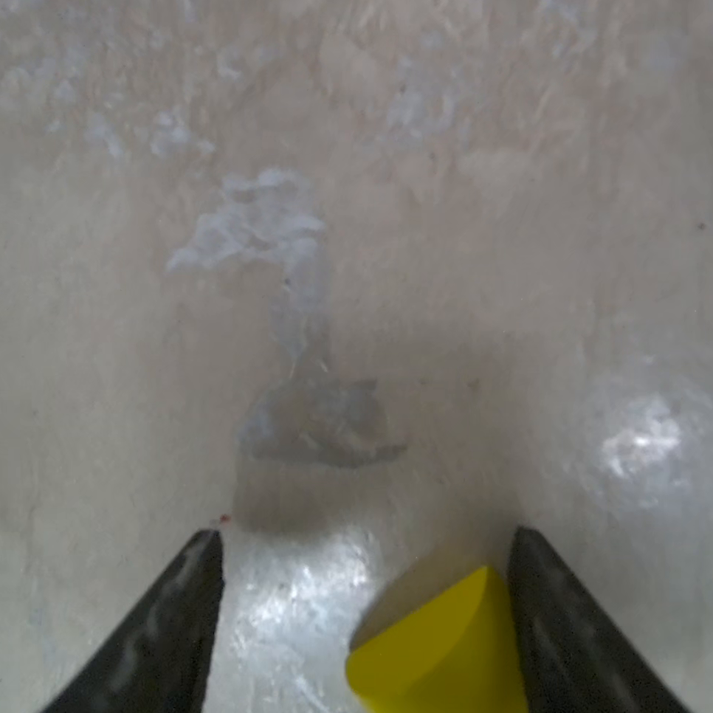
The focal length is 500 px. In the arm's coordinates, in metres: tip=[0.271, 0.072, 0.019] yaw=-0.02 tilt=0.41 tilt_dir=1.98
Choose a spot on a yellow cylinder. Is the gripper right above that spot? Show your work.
Yellow cylinder: pixel (439, 643)
Going straight down, the gripper lands at: (367, 543)
Gap right in the image ≈ 0.015 m
Gap up in the image ≈ -0.010 m
Image right, in the arm's axes = (cos(yaw), sin(yaw)) = (cos(-0.02), sin(-0.02)) = (1.000, -0.020)
Image up, in the arm's axes = (-sin(yaw), cos(yaw)) = (0.020, 1.000)
Move = gap right × image right + gap up × image up = 0.015 × (1.000, -0.020) + (-0.010) × (0.020, 1.000) = (0.015, -0.010) m
Goal = tip + move = (0.271, 0.072) + (0.015, -0.010) = (0.286, 0.062) m
Length of the move = √(0.015² + (-0.010)²) = 0.018 m
Lined up (within 0.02 m)? 0.018 < 0.02, so yes
